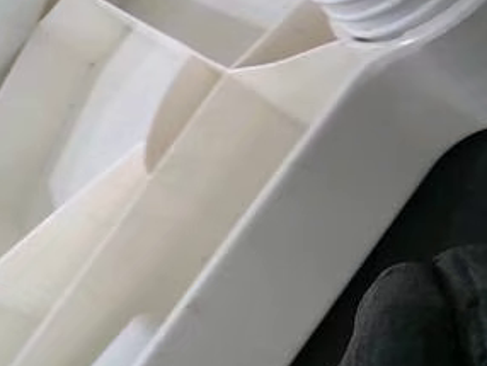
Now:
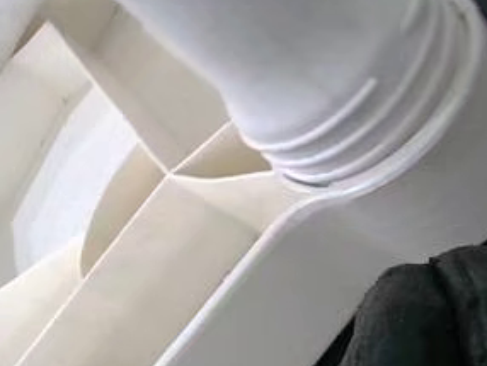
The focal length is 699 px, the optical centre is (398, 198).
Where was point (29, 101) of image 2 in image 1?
[60, 60]
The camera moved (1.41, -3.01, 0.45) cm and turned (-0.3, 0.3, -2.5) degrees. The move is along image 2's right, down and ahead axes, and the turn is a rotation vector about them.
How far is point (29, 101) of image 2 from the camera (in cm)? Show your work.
Match in image 1: (60, 60)
Lens distortion: small
With the camera's turn undone = (60, 60) rotated by (0.3, -0.3, 2.5) degrees = (62, 41)
Disparity in y = 41 - 101 = -60 px
Pixels from centre = 41 - 198 = -157 px
Depth = (focal length × move down - pixels from centre × move ahead) / disparity = (699 × (-3.01) - (-157) × 0.45) / (-60) = (-2103.99 - (-70.65)) / (-60) = -2033.34 / (-60) = 33.9 cm
